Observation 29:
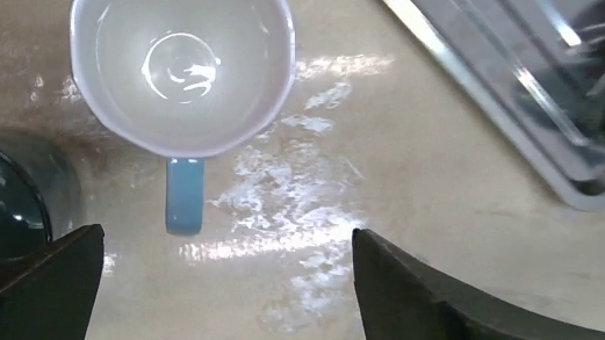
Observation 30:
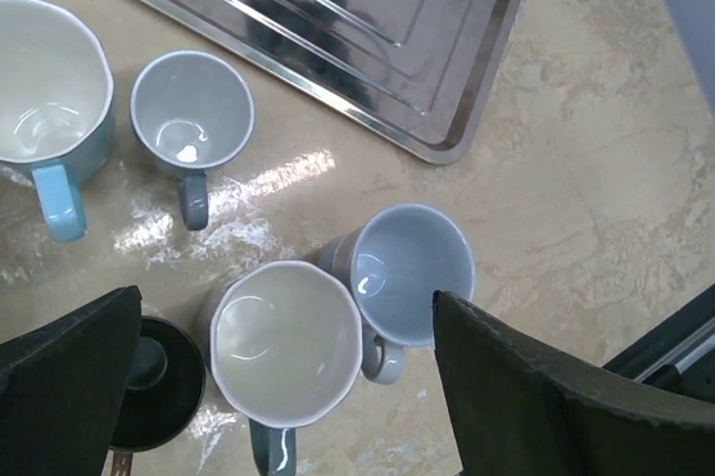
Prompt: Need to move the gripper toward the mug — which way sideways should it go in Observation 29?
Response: left

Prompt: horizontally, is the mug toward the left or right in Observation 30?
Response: left

